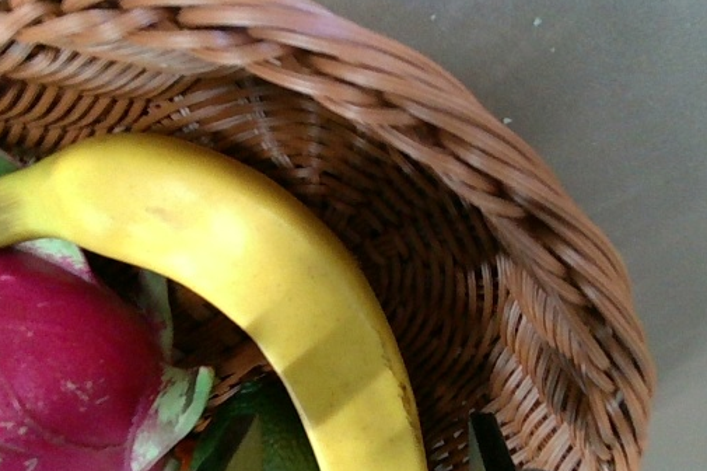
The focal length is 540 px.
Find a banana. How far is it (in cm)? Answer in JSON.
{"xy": [163, 205], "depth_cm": 13.7}
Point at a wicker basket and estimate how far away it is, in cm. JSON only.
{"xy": [501, 286], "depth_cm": 18.1}
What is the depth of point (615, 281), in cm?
11.4
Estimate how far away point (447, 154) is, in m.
0.104
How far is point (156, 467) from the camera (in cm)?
18.8
